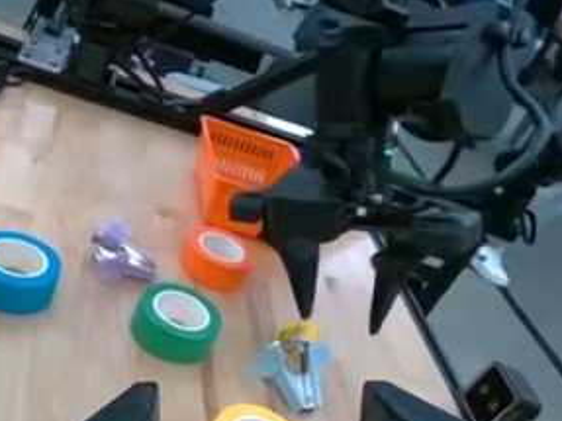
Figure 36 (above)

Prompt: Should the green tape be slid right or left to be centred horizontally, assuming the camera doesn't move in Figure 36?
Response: right

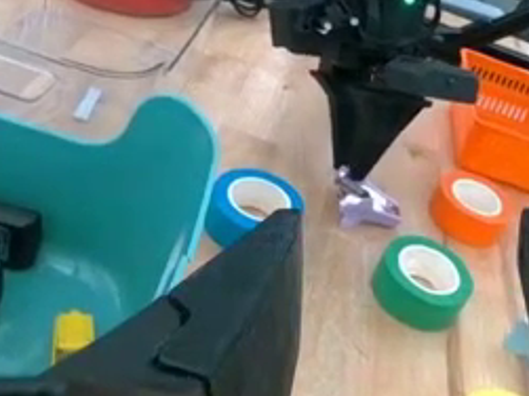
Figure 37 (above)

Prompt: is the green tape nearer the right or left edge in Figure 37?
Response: right

